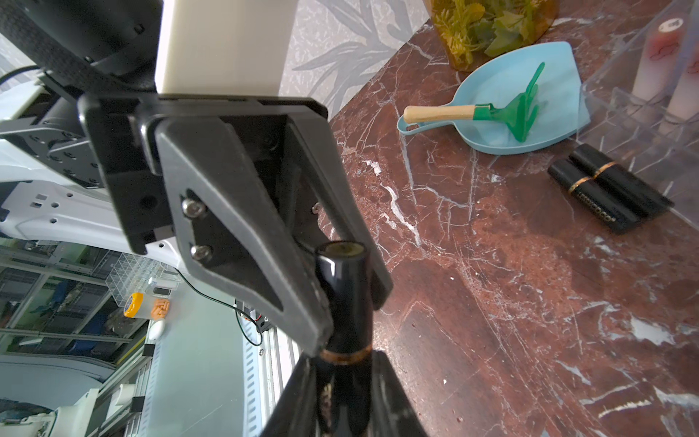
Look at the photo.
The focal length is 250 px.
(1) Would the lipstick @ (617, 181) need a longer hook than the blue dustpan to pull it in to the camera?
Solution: no
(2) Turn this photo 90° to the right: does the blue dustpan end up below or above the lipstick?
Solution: above
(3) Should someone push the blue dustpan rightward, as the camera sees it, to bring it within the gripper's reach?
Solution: no
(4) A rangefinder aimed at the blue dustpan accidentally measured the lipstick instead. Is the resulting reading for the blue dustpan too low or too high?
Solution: too low
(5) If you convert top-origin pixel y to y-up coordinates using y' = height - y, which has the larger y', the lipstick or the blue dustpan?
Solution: the blue dustpan
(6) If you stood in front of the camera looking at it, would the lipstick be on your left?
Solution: yes
